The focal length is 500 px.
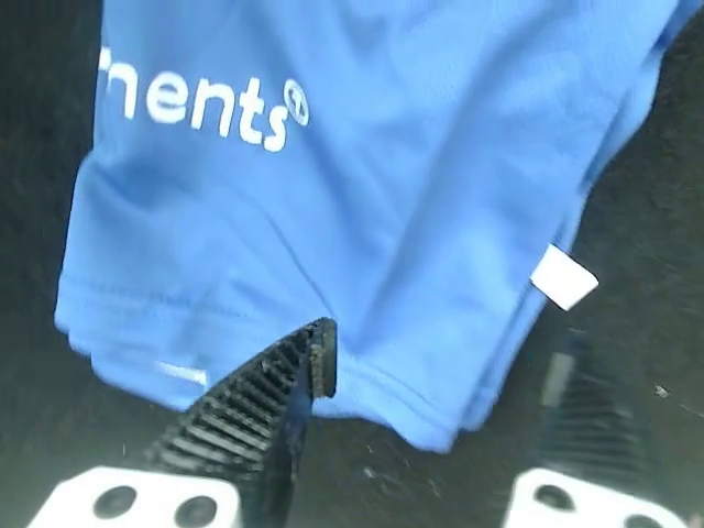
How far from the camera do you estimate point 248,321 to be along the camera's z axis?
0.737 feet

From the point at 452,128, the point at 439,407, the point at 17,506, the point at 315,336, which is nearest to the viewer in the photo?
the point at 315,336

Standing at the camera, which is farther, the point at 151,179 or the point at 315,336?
the point at 151,179

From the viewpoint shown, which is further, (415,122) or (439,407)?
(439,407)

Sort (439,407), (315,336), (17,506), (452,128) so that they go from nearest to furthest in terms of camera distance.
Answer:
(315,336) → (452,128) → (439,407) → (17,506)

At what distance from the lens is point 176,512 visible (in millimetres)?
73

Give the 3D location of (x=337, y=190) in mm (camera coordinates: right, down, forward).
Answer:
(-4, -26, 191)

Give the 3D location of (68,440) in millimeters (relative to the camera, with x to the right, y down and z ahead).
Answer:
(-157, 103, 282)

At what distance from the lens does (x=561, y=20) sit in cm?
15.0

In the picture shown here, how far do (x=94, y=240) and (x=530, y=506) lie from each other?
19.8 centimetres

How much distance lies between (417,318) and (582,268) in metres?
0.06

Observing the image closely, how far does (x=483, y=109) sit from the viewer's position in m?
0.17

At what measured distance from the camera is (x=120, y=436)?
27.8cm

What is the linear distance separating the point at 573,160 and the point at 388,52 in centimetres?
7.1

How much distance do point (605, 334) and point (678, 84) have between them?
93 mm

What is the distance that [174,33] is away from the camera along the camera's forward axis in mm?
176

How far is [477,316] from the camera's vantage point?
19.2 centimetres

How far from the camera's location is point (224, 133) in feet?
0.64

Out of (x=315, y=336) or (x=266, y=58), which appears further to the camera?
(x=266, y=58)

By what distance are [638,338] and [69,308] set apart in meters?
0.24

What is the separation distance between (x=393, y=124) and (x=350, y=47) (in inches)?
1.14

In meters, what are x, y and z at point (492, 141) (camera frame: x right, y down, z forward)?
(0.049, -0.040, 0.171)

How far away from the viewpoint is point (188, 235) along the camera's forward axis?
21.4 cm
